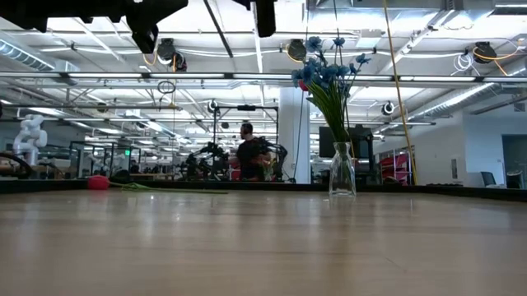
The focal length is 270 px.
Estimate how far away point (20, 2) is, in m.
0.354
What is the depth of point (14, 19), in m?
0.386
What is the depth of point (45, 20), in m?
0.381
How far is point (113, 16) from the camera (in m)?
0.371
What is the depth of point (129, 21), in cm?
38.5
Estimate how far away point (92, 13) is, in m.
0.369
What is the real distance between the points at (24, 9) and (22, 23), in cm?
5.9
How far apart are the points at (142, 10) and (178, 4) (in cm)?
5.6
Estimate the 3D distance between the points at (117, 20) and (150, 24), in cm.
4.3
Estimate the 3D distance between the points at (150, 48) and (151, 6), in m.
0.065
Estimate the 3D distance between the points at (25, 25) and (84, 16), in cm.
11.1
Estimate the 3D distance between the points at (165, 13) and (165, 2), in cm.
1.6
